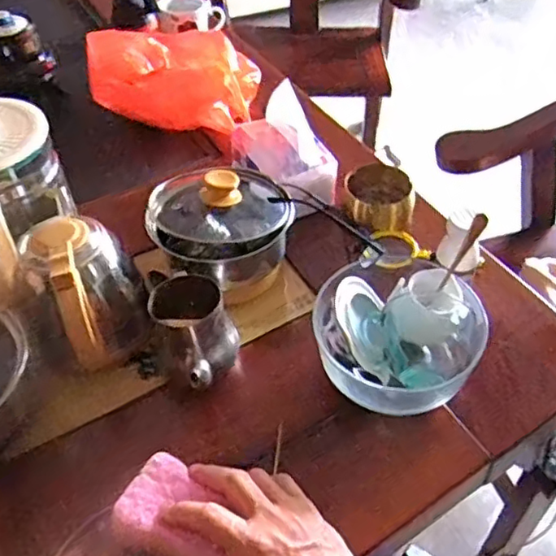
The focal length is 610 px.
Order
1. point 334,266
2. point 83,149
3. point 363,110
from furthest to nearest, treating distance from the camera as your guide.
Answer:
point 363,110 > point 83,149 > point 334,266

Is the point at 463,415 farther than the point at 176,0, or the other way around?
the point at 176,0

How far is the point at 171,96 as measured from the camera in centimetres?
94.5

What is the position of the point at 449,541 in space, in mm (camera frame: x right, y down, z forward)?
(322, 490, 1137)

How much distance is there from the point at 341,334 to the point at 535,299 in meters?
0.271

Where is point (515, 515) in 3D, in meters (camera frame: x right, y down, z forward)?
(0.413, 0.411, 1.042)

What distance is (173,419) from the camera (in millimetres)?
685

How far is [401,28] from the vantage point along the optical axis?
235.3 cm

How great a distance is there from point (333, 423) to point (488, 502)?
62.7 cm

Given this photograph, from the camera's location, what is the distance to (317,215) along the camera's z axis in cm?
78.4

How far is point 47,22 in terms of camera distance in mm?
1496

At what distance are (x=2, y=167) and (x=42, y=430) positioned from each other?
0.272 metres

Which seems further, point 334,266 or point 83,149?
point 83,149

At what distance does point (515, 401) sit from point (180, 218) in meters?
0.441

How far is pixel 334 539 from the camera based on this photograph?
51.9 cm

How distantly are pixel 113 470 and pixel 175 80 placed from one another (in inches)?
22.69

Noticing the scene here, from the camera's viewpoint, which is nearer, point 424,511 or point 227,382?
point 424,511

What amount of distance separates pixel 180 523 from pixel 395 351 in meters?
0.243

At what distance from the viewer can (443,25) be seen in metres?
2.346

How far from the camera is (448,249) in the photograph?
0.686 metres

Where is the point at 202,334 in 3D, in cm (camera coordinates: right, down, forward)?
(-7.3, 5.5, 62.3)

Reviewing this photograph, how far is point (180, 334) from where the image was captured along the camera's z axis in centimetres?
61.2

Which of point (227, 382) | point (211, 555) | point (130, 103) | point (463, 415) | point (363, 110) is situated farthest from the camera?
point (363, 110)
